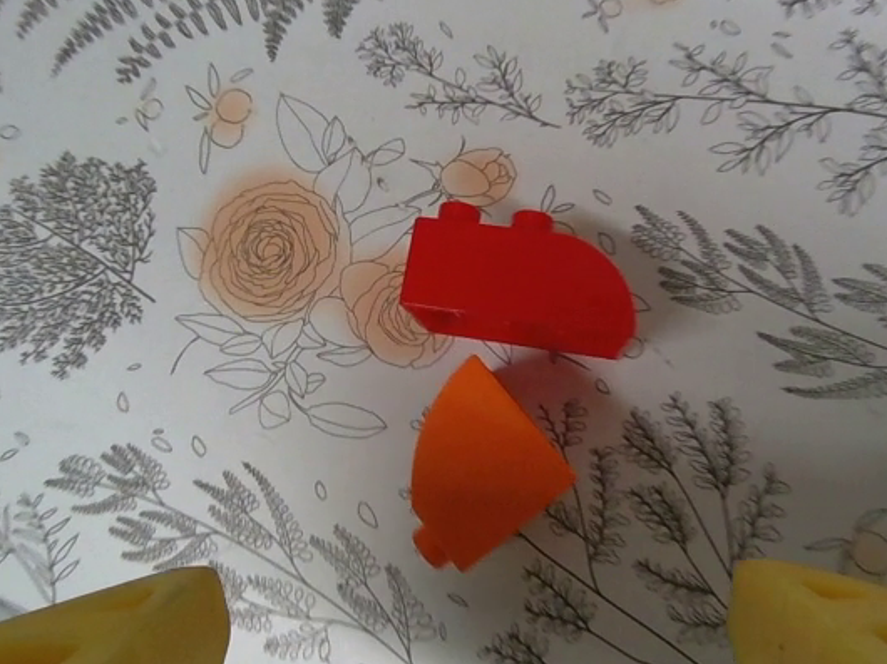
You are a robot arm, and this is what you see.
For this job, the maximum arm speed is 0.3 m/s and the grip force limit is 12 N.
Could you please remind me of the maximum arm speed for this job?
The maximum arm speed is 0.3 m/s.
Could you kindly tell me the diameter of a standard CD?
A standard CD is 12 centimetres in diameter.
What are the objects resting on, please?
A white, floral-printed surface
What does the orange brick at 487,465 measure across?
29 millimetres
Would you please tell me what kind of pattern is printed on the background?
It has line-drawn leafy sprigs and flowers, with some blooms tinted peach.
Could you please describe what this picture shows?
Two toy bricks, one red and one orange, lie close together on a pale botanical-print surface, with two yellow gripper fingertips at the bottom corners.
